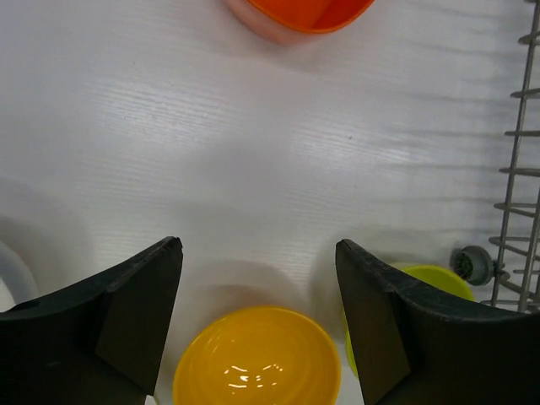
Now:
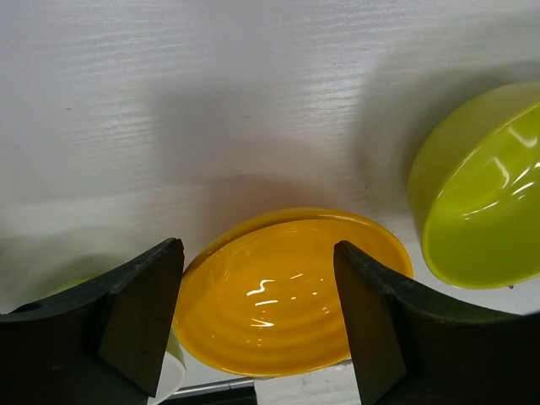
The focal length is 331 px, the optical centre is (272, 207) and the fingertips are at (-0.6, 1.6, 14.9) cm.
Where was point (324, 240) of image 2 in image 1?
[287, 340]
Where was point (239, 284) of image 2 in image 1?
[218, 365]
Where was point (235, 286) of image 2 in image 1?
[215, 366]
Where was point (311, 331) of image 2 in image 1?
out of view
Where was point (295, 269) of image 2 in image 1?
[263, 362]
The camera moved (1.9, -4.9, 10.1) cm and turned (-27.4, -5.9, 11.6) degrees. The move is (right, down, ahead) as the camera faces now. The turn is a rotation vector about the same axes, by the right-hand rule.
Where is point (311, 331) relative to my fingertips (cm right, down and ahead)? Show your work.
Same point in image 1: out of view, so can't triangulate
Depth ≈ 21.6 cm
Right of the camera = (x - centre x) * depth / focal length = (311 - 272) * 21.6 / 331 = 2.5 cm
Down from the camera = (y - centre y) * depth / focal length = (331 - 207) * 21.6 / 331 = 8.1 cm
Offset = (right, down, depth) - fingertips = (2.5, 8.1, 21.6) - (-0.6, 1.6, 14.9) = (3.1, 6.5, 6.7) cm
Between the fingers? no
